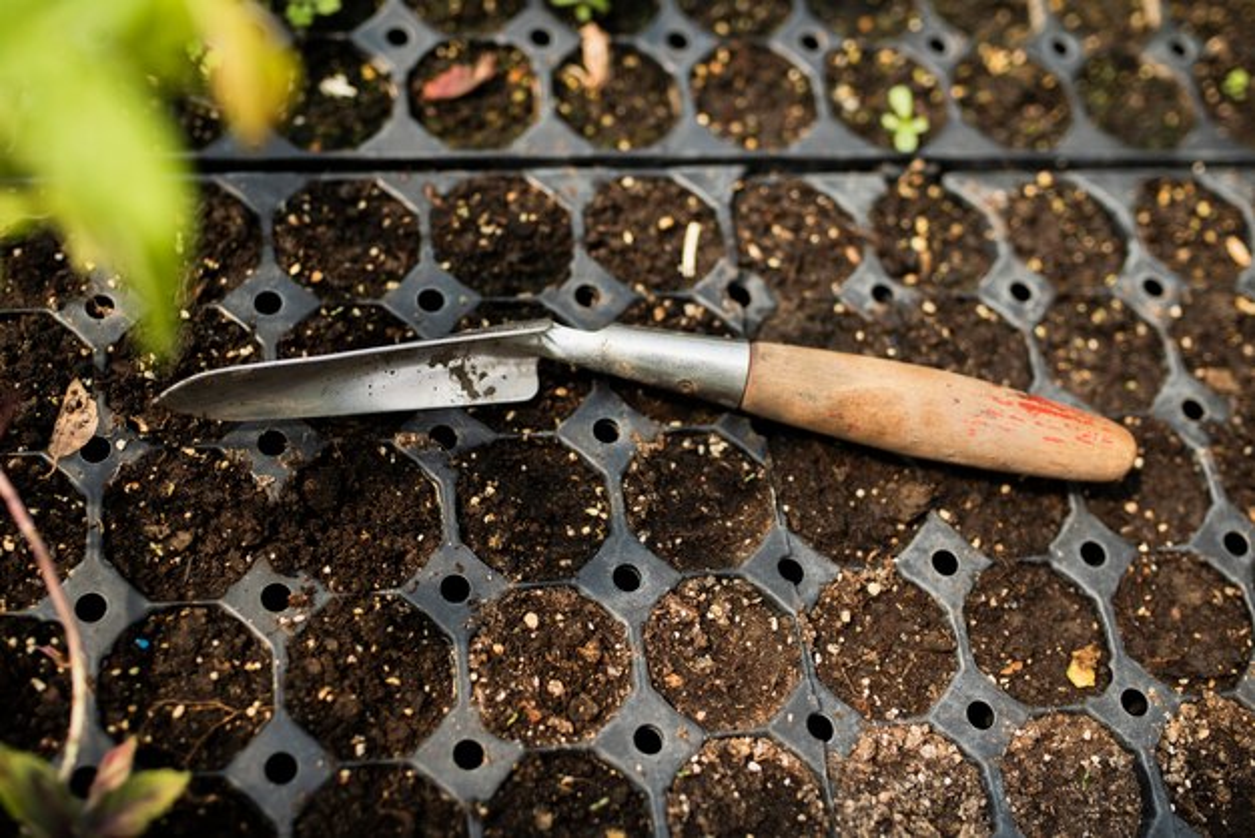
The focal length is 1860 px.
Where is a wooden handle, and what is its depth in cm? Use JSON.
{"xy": [935, 415], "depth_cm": 55.1}
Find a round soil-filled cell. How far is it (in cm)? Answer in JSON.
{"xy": [187, 688], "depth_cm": 51.3}
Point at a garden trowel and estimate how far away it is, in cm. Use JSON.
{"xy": [690, 369], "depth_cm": 54.8}
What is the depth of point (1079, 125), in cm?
65.8
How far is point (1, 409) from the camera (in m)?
0.53
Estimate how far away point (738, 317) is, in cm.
59.1
